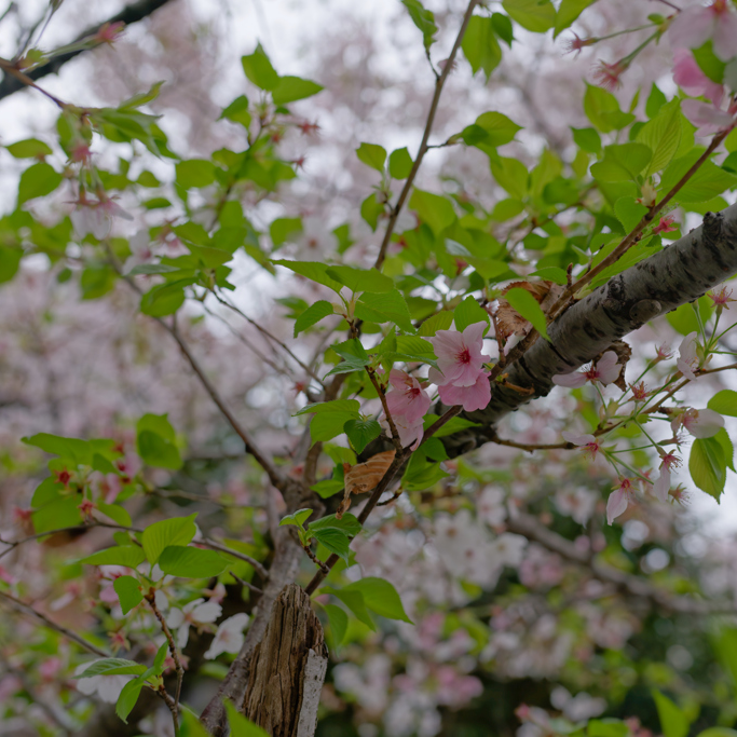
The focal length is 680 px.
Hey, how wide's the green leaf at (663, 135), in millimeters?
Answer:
24 mm.
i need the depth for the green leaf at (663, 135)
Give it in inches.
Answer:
15.0 in.
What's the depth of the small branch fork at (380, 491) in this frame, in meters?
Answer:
0.373 m.
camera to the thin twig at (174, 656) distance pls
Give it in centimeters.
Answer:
38.6 cm.
